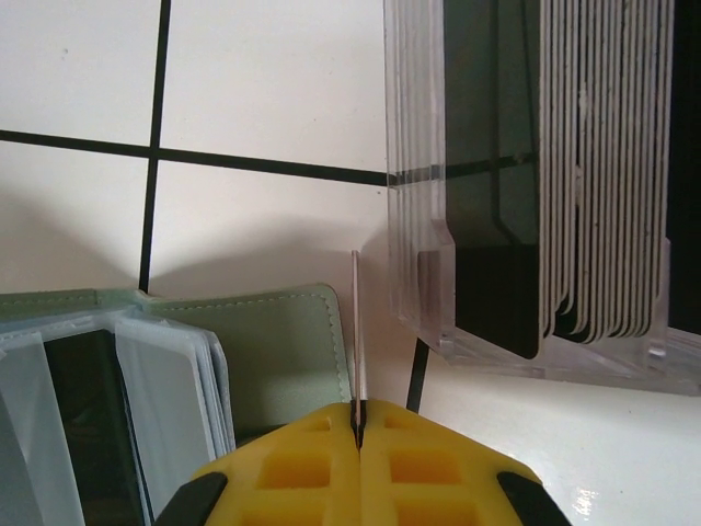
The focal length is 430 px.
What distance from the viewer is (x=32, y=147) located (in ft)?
0.528

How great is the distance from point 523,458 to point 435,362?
0.037 m

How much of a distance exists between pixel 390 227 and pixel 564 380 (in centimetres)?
6.4

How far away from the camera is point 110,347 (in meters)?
0.147

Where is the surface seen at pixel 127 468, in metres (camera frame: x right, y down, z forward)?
(-0.078, 0.070, 0.149)

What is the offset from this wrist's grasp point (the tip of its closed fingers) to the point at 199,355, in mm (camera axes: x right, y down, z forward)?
(-40, -12, 15)

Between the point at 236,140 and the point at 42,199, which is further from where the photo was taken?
the point at 42,199

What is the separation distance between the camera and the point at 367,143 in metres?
0.127

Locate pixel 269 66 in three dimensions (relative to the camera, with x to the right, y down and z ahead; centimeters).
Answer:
(-2.5, -6.2, 13.3)

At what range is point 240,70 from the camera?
136 mm

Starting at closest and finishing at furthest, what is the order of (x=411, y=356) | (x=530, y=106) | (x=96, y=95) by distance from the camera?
1. (x=530, y=106)
2. (x=411, y=356)
3. (x=96, y=95)

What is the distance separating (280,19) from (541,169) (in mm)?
103

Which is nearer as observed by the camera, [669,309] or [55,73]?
[669,309]

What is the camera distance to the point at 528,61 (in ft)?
0.208

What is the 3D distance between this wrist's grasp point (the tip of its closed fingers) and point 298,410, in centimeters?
4.8

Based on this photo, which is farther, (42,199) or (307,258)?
(42,199)

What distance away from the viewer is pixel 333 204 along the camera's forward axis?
0.132 meters

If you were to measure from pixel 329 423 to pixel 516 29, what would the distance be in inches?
2.86

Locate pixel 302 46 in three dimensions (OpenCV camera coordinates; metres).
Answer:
(-0.014, -0.067, 0.130)

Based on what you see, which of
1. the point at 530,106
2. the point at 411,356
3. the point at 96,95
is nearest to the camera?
the point at 530,106

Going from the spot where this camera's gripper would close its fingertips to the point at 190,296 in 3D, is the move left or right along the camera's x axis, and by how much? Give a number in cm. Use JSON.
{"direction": "left", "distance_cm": 5.7}

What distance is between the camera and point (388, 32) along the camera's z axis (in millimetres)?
123

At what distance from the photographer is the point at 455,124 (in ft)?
0.262

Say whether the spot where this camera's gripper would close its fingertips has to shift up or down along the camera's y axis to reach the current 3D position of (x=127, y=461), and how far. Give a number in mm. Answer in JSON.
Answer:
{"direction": "down", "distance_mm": 33}

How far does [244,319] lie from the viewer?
136mm

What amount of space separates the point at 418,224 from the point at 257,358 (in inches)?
2.57

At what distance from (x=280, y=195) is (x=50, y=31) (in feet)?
0.352
